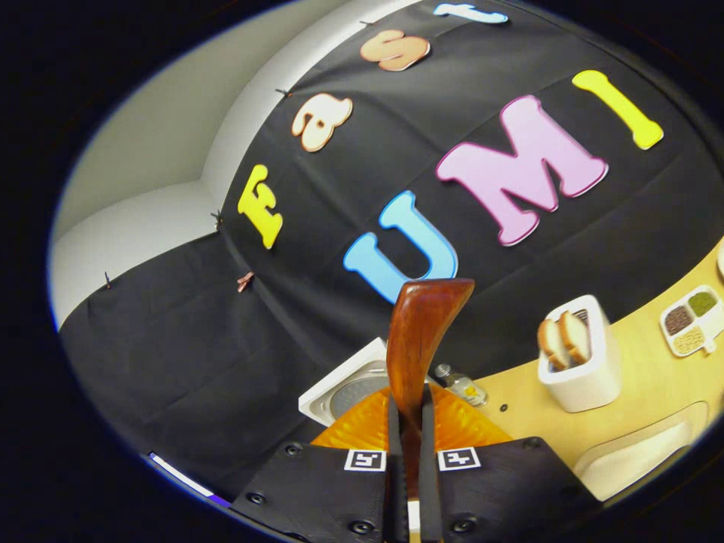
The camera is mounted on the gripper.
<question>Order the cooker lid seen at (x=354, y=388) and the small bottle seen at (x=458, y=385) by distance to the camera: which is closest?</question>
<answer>The cooker lid.</answer>
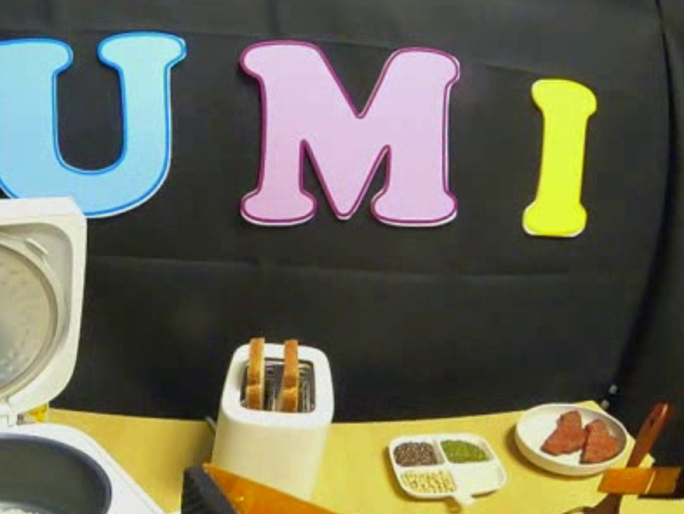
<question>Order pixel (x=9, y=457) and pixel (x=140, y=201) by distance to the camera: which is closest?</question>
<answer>Pixel (x=9, y=457).</answer>
